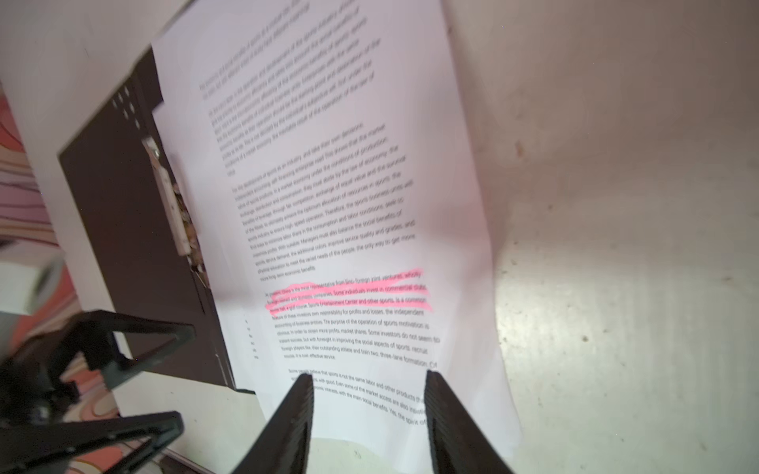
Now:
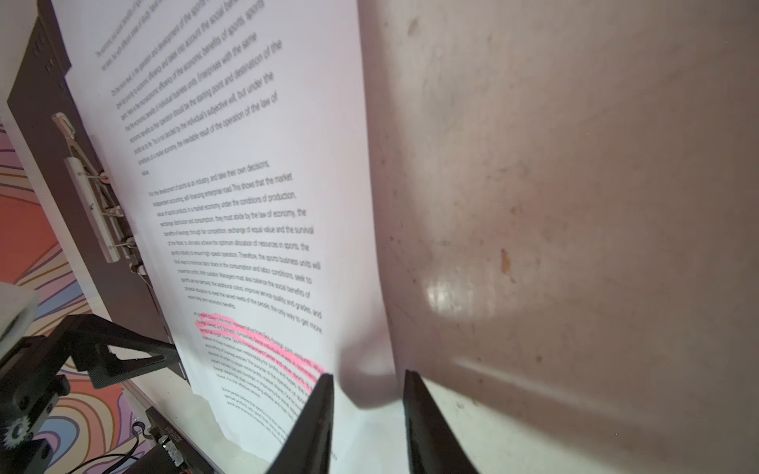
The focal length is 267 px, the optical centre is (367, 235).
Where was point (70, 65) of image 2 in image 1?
[161, 102]
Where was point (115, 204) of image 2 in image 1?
[184, 210]
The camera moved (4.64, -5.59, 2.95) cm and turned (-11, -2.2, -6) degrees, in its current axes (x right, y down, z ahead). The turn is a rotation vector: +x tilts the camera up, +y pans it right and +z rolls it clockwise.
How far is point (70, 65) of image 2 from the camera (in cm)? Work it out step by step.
Same point in image 1: (161, 102)
Lens distortion: small, but non-square pixels can throw off triangulation
Depth ≈ 17.6 cm
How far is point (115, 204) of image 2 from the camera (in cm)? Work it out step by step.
Same point in image 1: (184, 210)
Lens distortion: small
With the camera's turn undone = (184, 210) rotated by (11, 2.2, 6) degrees = (197, 139)
Disparity in x = 197 - 115 = 82 px
Pixels from centre = 197 - 367 = -170 px
Depth = (focal length * move right - pixels from centre * move ahead) / disparity = (267 * 4.64 - (-170) * 2.95) / 82 = (1238.88 - (-501.5)) / 82 = 1740.38 / 82 = 21.2 cm
